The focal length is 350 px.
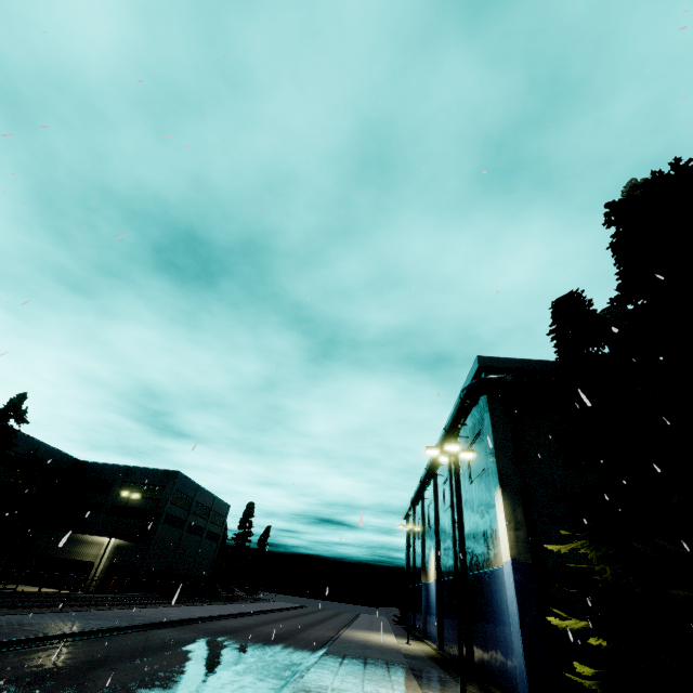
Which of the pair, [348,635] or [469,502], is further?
[348,635]

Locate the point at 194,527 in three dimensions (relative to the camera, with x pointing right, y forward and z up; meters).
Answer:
(-25.67, 58.47, -30.60)

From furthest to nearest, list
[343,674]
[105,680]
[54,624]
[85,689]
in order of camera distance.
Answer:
[54,624]
[343,674]
[105,680]
[85,689]

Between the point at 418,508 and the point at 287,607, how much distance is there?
2904 cm

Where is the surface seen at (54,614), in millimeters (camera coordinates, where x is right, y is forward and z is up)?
(-17883, 21234, -16423)

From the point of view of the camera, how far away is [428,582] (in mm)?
38625

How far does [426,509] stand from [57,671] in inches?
1512

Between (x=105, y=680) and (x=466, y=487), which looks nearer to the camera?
(x=105, y=680)

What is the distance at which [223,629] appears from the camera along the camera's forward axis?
87.3 feet

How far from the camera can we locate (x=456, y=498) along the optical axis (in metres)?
26.5

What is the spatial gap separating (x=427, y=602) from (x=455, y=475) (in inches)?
837

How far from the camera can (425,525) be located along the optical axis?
43.3 m

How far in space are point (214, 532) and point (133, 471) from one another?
22565 millimetres

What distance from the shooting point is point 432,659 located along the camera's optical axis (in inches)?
992

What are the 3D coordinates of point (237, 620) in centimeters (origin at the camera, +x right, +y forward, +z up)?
(-1043, 3322, -2632)

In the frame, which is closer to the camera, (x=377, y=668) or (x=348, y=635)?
(x=377, y=668)

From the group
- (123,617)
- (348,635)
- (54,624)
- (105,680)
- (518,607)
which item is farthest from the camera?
(348,635)

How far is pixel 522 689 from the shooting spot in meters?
13.6

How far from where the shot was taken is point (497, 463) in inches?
712

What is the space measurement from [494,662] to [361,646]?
1127 centimetres

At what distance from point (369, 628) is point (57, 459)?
159ft

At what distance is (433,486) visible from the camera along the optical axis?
3650 centimetres

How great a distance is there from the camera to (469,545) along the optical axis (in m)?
23.8
